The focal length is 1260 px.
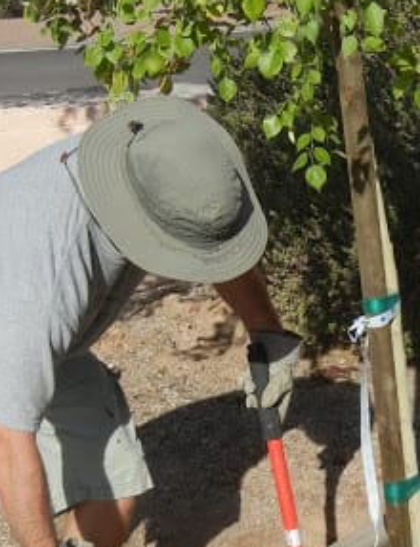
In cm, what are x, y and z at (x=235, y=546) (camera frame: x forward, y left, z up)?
(446, -9, -97)

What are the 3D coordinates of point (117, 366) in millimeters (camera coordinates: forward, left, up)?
(6451, 473, -474)

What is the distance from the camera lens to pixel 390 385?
3410mm

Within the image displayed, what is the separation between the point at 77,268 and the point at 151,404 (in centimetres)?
313

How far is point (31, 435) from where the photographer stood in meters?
2.73

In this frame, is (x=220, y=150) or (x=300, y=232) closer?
(x=220, y=150)

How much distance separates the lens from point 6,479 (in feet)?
9.01

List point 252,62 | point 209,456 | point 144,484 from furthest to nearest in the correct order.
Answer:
point 209,456, point 144,484, point 252,62

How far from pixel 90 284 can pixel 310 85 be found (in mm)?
689

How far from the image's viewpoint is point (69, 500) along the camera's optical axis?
3488 mm

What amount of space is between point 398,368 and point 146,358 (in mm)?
3189

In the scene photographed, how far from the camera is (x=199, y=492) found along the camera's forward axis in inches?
191

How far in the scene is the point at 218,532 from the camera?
4.56m

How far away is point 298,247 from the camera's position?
20.0ft

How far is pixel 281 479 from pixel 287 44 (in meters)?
1.35

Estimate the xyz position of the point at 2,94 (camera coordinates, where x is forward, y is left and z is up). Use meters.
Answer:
(18.61, 3.04, 2.62)

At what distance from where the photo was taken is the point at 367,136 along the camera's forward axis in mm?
3207

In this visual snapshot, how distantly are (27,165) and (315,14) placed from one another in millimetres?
805

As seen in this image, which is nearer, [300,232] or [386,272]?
[386,272]

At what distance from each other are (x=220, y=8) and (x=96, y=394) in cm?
111

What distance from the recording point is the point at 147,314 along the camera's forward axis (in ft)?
23.2

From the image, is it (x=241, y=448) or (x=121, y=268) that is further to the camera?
(x=241, y=448)

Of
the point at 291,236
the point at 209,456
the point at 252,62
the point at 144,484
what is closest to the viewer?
the point at 252,62
